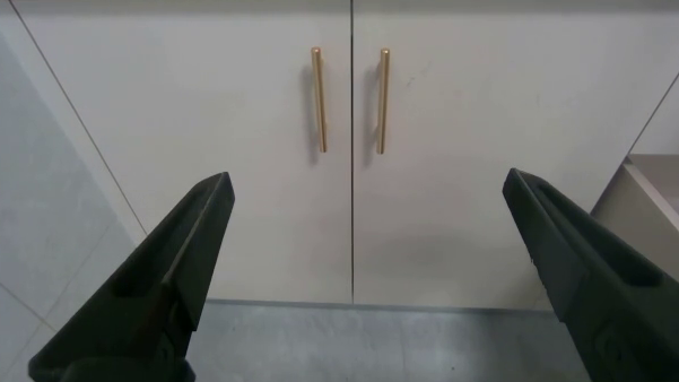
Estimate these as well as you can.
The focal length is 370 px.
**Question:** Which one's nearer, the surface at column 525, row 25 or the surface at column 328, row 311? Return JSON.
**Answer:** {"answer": "surface at column 525, row 25"}

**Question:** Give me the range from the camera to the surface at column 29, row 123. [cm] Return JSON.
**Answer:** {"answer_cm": 51.1}

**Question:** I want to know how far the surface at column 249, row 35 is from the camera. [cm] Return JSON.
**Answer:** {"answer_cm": 45.8}

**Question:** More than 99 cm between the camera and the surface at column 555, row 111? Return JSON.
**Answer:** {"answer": false}

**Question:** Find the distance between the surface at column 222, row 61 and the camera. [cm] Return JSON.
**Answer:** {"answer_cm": 48.2}

